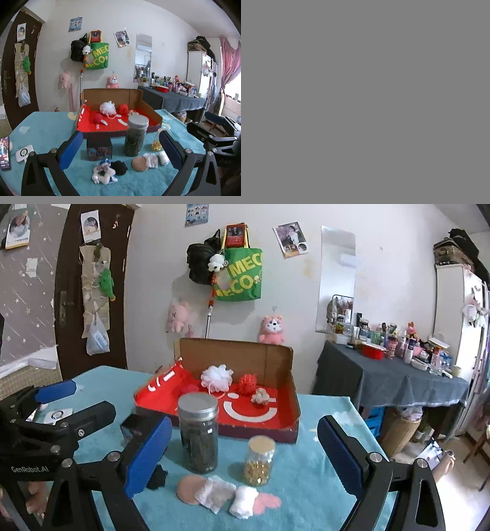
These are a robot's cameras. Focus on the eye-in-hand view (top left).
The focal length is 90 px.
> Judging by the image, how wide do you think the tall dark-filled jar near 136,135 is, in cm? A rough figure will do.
Something like 5 centimetres.
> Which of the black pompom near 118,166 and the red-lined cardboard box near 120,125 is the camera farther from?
That's the red-lined cardboard box.
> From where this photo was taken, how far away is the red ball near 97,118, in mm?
It's roughly 418 millimetres from the lens.
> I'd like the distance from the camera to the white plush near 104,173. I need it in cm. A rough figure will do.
Estimated at 18 centimetres.
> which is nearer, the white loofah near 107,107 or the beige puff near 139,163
That would be the beige puff.
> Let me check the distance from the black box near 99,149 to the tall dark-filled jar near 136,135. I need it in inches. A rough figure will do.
~4 inches
